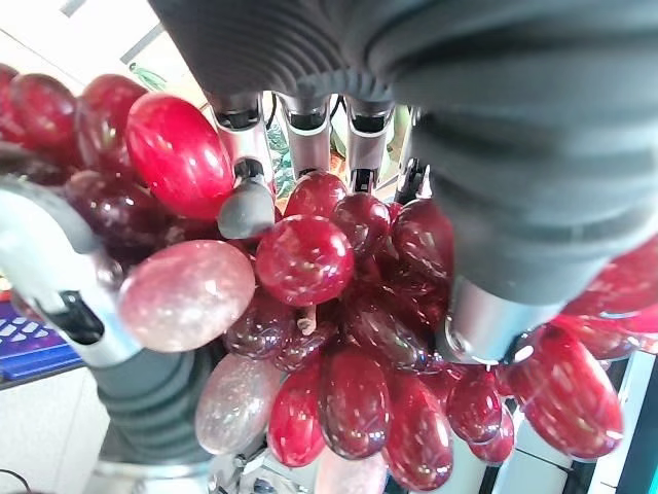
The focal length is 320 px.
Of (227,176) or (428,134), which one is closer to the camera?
(428,134)

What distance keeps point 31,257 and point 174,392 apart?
73mm

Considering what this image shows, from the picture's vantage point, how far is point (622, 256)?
69mm

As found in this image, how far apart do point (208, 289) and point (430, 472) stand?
86mm

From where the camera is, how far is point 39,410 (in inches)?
32.79

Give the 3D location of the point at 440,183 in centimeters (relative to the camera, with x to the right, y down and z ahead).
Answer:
(2.1, -1.7, 6.4)

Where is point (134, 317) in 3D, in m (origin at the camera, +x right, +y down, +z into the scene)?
(-0.058, 0.015, 0.092)

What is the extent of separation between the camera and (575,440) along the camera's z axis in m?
0.082

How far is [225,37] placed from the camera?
0.063 m

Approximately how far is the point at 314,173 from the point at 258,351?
86 millimetres

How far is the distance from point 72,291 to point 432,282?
11.3cm

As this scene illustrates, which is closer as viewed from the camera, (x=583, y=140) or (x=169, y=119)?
(x=583, y=140)

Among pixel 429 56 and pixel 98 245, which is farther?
pixel 98 245

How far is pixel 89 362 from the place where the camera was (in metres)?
0.128

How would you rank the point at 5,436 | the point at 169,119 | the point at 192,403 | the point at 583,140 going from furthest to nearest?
1. the point at 5,436
2. the point at 192,403
3. the point at 169,119
4. the point at 583,140

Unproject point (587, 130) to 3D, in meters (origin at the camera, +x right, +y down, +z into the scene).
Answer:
(0.034, -0.018, 0.043)

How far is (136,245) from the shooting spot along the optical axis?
0.110 meters

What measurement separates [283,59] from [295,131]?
60 mm

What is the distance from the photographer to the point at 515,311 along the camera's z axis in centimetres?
6.7

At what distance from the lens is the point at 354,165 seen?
0.502 feet

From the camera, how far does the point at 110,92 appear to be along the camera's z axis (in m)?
0.102

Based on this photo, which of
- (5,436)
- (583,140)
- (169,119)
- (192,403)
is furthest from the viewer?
(5,436)

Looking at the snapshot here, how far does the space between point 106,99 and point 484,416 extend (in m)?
0.156
